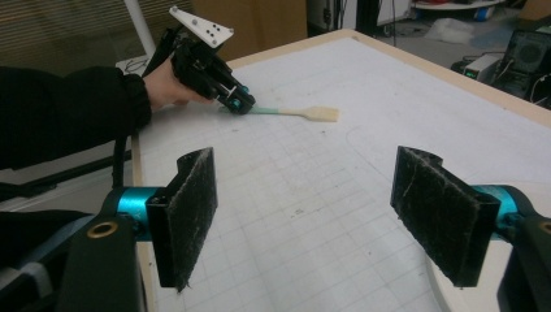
From where this photo was taken, how far away is the spatula at pixel x=306, y=112? Tell me briefly. Answer: 448 mm.
Is the spot at pixel x=120, y=64 more distant from the camera than 4000 mm? (yes/no) Answer: no
Between the spot at pixel x=400, y=159 and the spot at pixel x=59, y=25, which is further from where the shot was taken? Answer in a sentence. Answer: The more distant is the spot at pixel x=59, y=25.
Under 800 mm from the camera, the spot at pixel x=27, y=25? (yes/no) Answer: no
i need the depth for the spot at pixel x=185, y=194
Tell me briefly. Answer: About 78 mm.
How far are the spatula at pixel x=306, y=112 and the spot at pixel x=224, y=185 from each other? Tell me briefly. Answer: Roughly 179 mm in a straight line.
How far would I have to move to get from the spot at pixel x=185, y=194 to the spot at pixel x=14, y=103 in a straight line? Tell me briefly. Answer: Somewhere around 396 mm.
I'd like the distance from the camera to the spot at pixel x=14, y=103. Answer in a sentence. Answer: The spot at pixel x=14, y=103 sits about 338 mm away.
